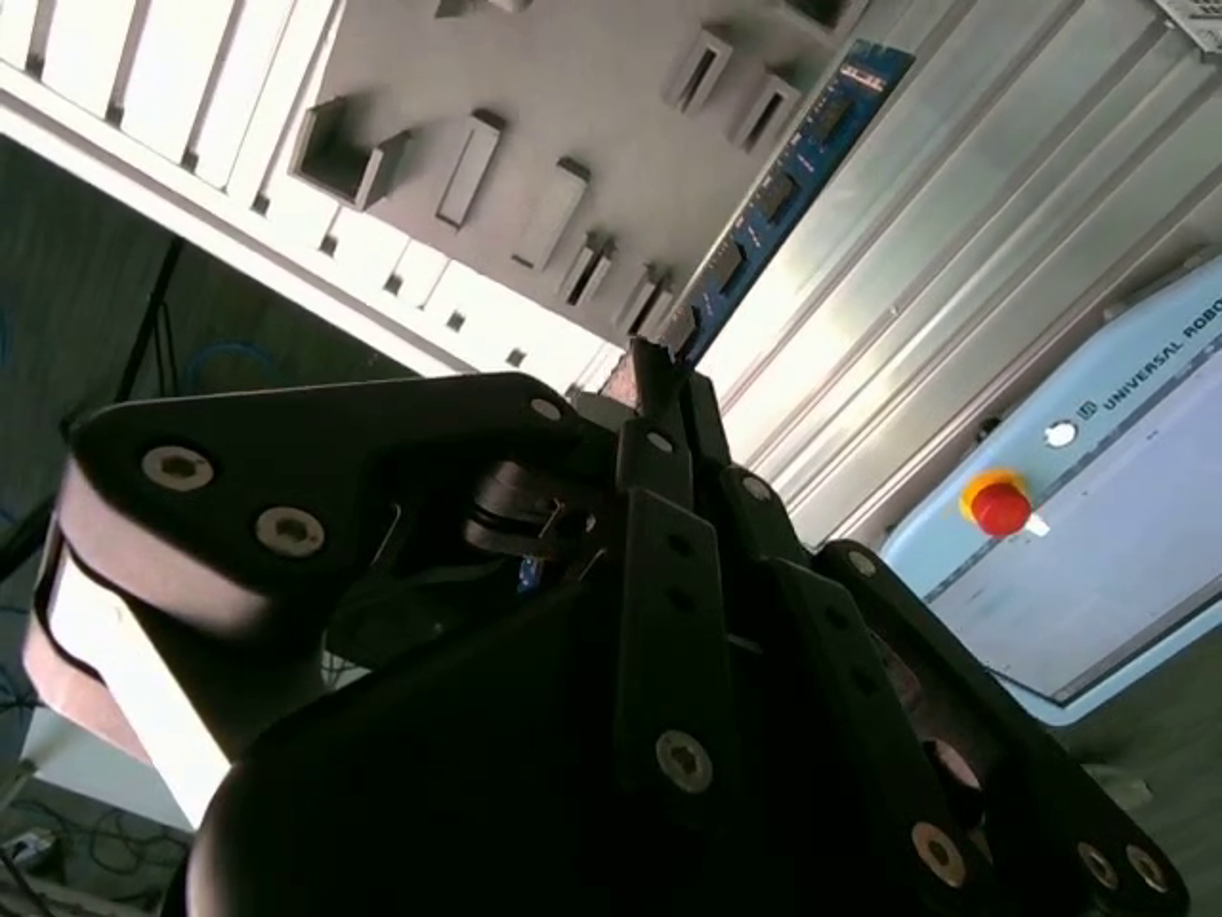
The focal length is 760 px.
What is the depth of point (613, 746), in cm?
6.6
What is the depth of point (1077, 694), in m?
0.52
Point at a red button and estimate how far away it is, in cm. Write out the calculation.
Position in the image: (999, 507)
Endpoints: (981, 490), (1020, 530)
Size in pixels = √((1020 - 981)² + (530 - 490)²) = 56 px
Real size ≈ 3.0 cm
Depth = focal length × real size / size in pixels = 760 × 3.0 / 56 = 40.7 cm
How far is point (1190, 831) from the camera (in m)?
2.03
